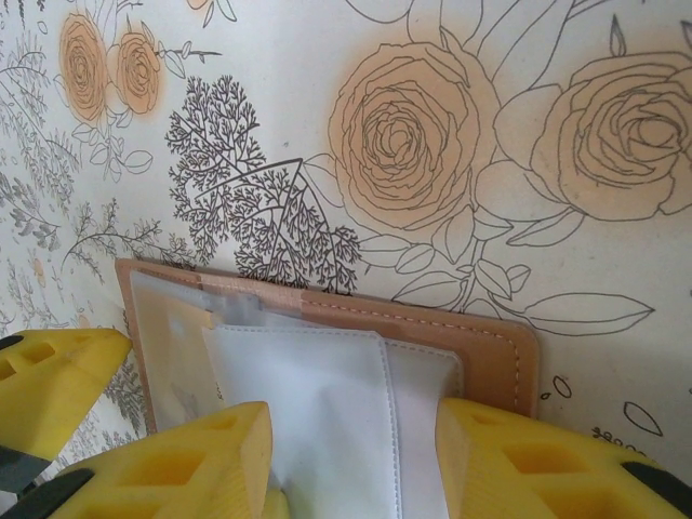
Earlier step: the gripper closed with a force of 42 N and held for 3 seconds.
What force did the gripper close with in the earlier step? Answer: The gripper closed with a force of 42 N.
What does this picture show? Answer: Yellow gripper fingers are over an open brown holder with clear plastic sleeves, lying on a surface patterned with orange roses and dark line-drawn plants.
Give me the range from the camera to pixel 642,60. Answer in cm. Digits only. Answer: 6.3
Find the distance between pixel 188,354 and the camera. Answer in cm. Digits only. Answer: 15.0
Distance of pixel 457,92 from the lens, in cm? Digits only. Answer: 8.1
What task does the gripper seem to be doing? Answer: Handling a holder with plastic sleeves
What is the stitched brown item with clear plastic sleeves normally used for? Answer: Holding cards or documents
Where along the depth axis is the point at 487,347, counting from the camera, in cm? Digits only. Answer: 8.7
